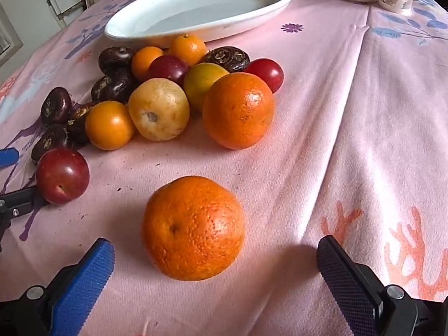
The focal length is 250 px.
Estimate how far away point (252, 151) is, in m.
0.16
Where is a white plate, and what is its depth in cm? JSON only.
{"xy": [213, 8], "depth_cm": 31.2}
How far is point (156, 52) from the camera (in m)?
0.21
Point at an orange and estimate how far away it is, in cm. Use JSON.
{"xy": [239, 104], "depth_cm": 13.1}
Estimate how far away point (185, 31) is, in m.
0.21
